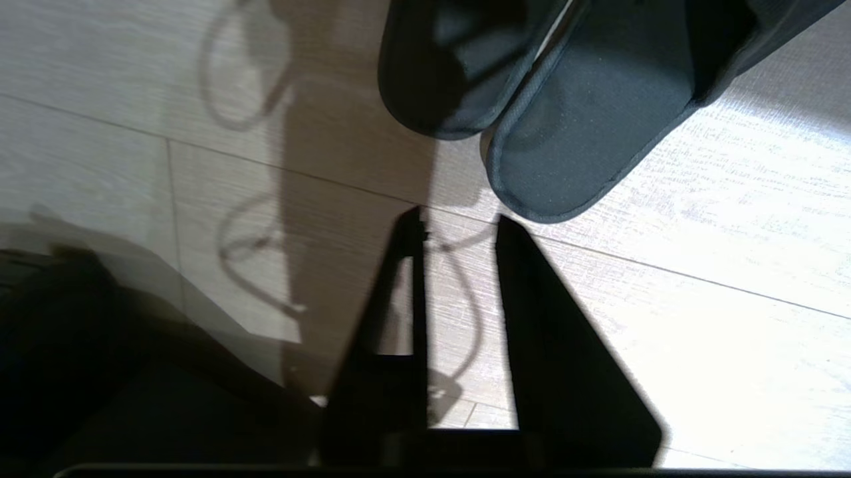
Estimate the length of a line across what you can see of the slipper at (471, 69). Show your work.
Real size: about 8.4 cm
Endpoints: (379, 69), (528, 69)
Size in pixels = 528 - 379 = 149 px
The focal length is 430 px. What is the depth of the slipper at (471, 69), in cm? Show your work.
Distance from the camera = focal length * real size / size in pixels = 430 * 8.4 / 149 = 24.2 cm
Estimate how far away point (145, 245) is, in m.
0.346
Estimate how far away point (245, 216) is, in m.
0.322
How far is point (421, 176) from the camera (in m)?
0.291
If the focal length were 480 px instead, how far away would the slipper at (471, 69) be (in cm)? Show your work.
Distance from the camera = focal length * real size / size in pixels = 480 * 8.4 / 149 = 27.1 cm
